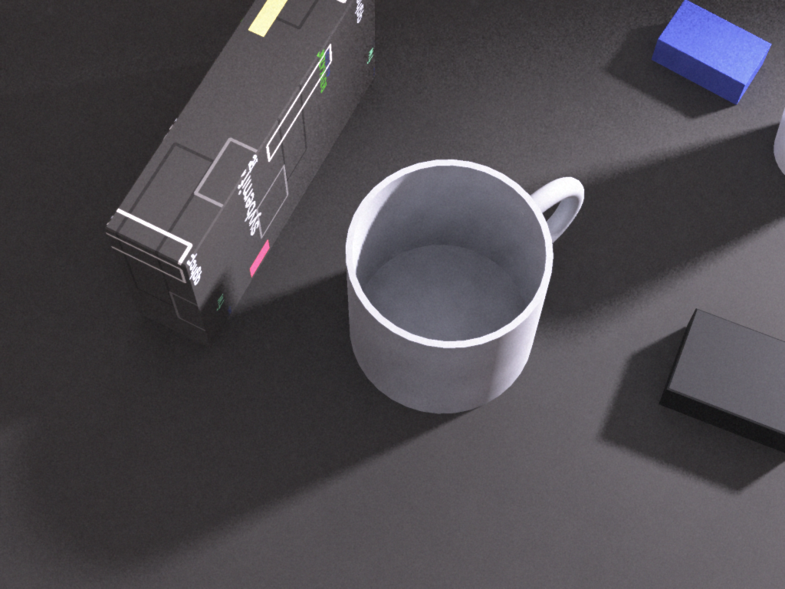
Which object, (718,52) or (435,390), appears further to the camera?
(718,52)

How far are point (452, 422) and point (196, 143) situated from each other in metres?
0.183

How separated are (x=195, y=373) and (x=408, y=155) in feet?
0.530

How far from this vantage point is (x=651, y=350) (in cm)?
71.9

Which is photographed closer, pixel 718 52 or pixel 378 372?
pixel 378 372

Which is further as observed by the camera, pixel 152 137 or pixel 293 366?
pixel 152 137

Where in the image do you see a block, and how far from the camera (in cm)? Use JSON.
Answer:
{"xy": [711, 51], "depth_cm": 76.4}

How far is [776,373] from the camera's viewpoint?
69.0 cm

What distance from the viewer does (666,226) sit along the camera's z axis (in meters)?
0.746

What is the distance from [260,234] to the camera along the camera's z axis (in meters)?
0.710

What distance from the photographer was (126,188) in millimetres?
753

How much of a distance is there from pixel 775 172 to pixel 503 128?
14.4 centimetres

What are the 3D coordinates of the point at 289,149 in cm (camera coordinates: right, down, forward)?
(-4.9, -6.9, 69.3)

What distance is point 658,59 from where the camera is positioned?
2.564ft

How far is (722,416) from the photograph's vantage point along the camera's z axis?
0.690 m

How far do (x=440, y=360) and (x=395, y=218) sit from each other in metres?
0.088

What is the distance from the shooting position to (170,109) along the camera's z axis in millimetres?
771

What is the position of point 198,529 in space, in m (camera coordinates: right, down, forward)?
(-0.091, 0.111, 0.682)

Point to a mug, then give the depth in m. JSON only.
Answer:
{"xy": [451, 281], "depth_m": 0.729}
